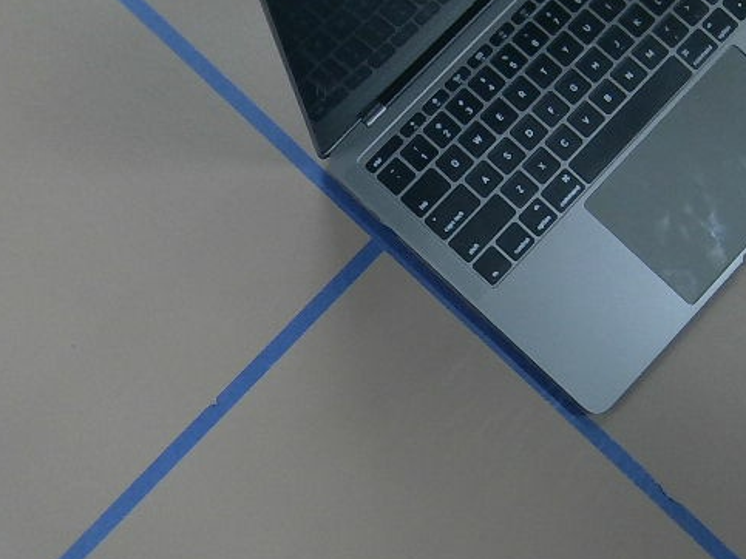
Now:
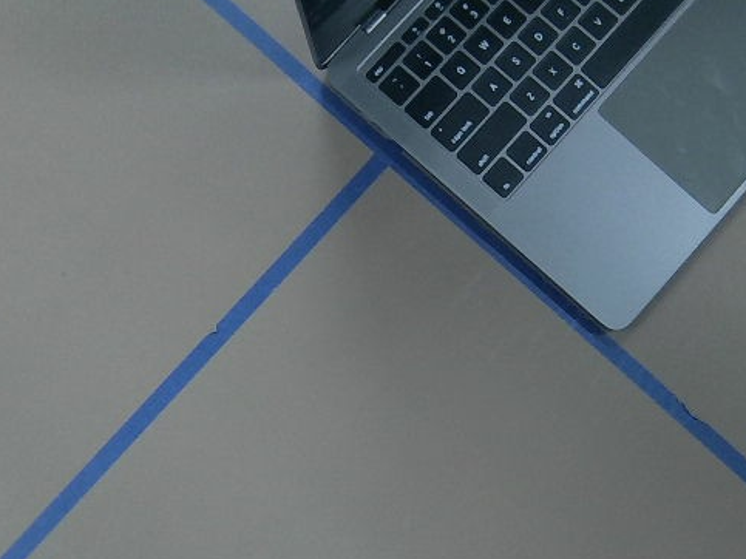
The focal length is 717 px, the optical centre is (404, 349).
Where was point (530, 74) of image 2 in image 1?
[520, 169]
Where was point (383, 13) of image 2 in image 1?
[383, 107]
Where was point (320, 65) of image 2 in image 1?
[322, 154]
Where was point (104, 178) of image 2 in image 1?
[115, 255]
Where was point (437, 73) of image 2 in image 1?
[433, 165]
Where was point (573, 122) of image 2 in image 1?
[560, 215]
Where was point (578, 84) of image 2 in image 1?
[565, 178]
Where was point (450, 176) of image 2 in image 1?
[441, 263]
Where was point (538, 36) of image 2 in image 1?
[529, 132]
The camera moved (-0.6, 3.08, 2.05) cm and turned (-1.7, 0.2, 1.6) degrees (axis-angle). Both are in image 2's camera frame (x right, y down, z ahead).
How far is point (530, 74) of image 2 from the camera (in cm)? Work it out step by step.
In image 1: (520, 169)
Lens distortion: small
Corrected for the turn = (520, 169) rotated by (1.7, -0.2, -1.6) degrees = (513, 143)
Shift in y = 143 - 74 = 69 px
Pixels from centre = 143 - 349 = -206 px
Depth = (focal length * move down - pixels from centre * move ahead) / shift = (717 * 3.08 - (-206) * 2.05) / 69 = (2208.36 - (-422.3)) / 69 = 2630.66 / 69 = 38.1 cm
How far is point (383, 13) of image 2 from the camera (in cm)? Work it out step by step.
In image 1: (383, 107)
Lens distortion: small
Corrected for the turn = (383, 107) rotated by (1.7, -0.2, -1.6) degrees = (373, 84)
Shift in y = 84 - 13 = 71 px
Pixels from centre = 84 - 349 = -265 px
Depth = (focal length * move down - pixels from centre * move ahead) / shift = (717 * 3.08 - (-265) * 2.05) / 71 = (2208.36 - (-543.25)) / 71 = 2751.61 / 71 = 38.8 cm
